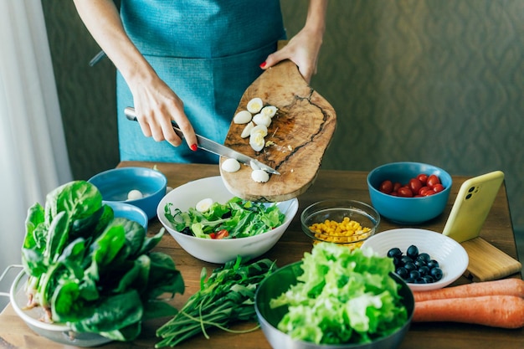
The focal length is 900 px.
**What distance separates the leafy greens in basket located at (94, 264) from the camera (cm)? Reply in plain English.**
The distance from the camera to the leafy greens in basket located at (94, 264) is 124.9 cm.

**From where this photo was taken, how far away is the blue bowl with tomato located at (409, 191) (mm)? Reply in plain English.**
The blue bowl with tomato located at (409, 191) sits 1653 mm from the camera.

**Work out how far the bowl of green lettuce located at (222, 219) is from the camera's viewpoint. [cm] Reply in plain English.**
From the viewpoint of this photo, the bowl of green lettuce located at (222, 219) is 157.3 cm away.

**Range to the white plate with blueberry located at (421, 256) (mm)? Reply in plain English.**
Measured from the camera, the white plate with blueberry located at (421, 256) is 1466 mm away.

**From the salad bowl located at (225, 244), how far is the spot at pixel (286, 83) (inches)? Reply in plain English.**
As the crow flies, the salad bowl located at (225, 244) to the spot at pixel (286, 83) is 19.6 in.

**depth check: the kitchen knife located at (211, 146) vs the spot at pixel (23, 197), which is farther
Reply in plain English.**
Ranking the kitchen knife located at (211, 146) and the spot at pixel (23, 197) by depth, the farther comes out as the spot at pixel (23, 197).

